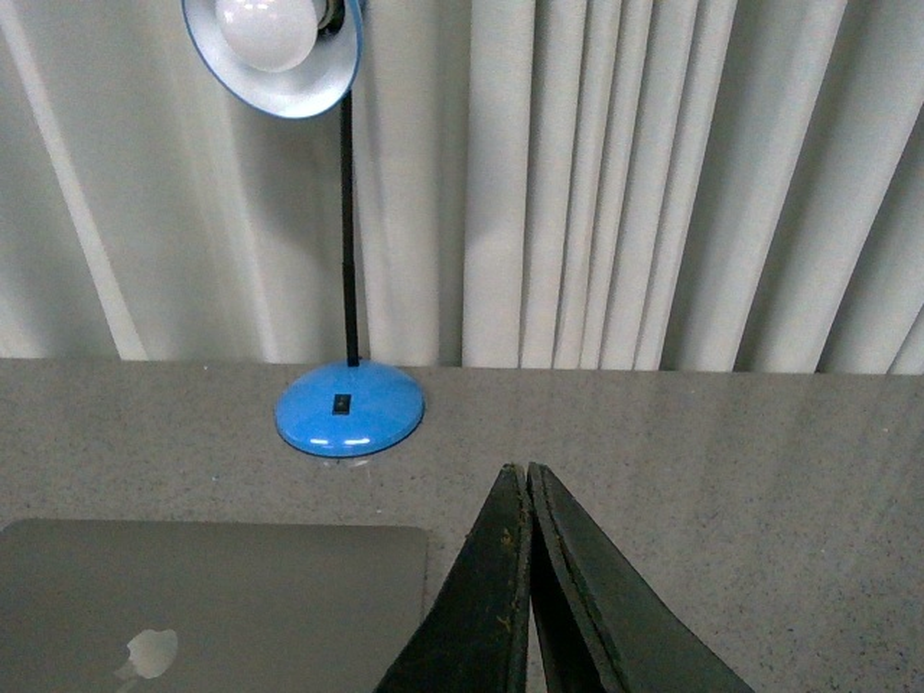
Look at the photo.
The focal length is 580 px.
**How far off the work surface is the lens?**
333 millimetres.

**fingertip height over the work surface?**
262 millimetres.

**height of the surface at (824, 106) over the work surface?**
268 millimetres.

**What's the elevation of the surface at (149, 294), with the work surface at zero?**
78 millimetres.

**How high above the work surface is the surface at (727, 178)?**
204 millimetres.

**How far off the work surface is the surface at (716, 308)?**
72 millimetres.

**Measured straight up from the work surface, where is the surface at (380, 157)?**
226 millimetres.

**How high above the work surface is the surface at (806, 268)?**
120 millimetres.

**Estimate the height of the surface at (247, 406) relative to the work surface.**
0 millimetres.

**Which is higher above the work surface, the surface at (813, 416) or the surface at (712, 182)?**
The surface at (712, 182).

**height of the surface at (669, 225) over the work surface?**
167 millimetres.

